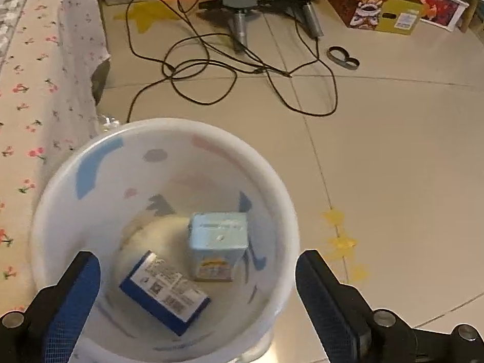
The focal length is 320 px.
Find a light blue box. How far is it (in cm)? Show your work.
Pixel: (218, 243)
Opposite edges: (188, 246), (248, 246)
Span in pixels = 248 - 188 = 60 px
True span ≈ 5.0 cm
Distance from the camera = focal length × true span / span in pixels = 320 × 5.0 / 60 = 26.7 cm
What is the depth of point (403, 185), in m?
0.56
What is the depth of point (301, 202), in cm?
54.8
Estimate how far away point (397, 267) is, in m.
0.49
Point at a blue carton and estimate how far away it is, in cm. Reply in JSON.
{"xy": [166, 295], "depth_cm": 32.6}
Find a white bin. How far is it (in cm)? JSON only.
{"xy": [166, 238], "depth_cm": 38.0}
